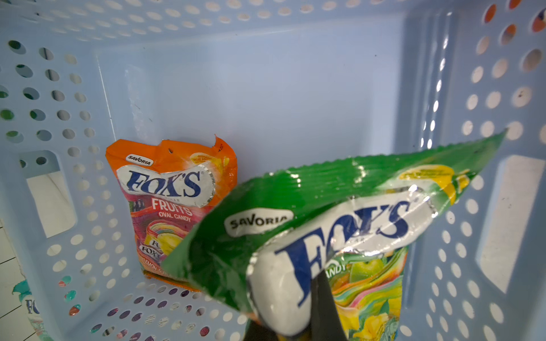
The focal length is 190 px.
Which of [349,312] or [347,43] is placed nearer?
[349,312]

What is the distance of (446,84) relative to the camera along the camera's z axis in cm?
13.5

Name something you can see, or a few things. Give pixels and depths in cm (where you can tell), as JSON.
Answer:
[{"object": "orange bag", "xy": [174, 201], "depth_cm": 16.4}, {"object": "green-yellow bag", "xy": [340, 221]}]

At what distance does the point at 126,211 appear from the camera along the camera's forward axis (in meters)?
0.209

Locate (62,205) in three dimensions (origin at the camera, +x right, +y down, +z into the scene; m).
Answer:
(-0.186, 0.027, 0.162)

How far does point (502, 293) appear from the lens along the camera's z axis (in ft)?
0.348

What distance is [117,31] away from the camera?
148 millimetres

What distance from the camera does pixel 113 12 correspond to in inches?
4.93

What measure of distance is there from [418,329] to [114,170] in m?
0.307

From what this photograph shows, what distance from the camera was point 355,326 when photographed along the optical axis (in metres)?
0.116

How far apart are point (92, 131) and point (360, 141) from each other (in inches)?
9.48

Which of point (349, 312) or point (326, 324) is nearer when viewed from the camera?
point (326, 324)

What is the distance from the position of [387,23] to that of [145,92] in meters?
0.205

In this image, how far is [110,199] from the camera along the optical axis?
195mm

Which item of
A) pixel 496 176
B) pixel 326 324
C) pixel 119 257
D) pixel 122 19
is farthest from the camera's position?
pixel 119 257

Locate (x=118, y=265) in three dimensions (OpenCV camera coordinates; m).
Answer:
(-0.176, 0.094, 0.204)

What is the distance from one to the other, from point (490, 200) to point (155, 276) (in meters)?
0.292

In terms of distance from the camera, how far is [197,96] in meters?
0.168
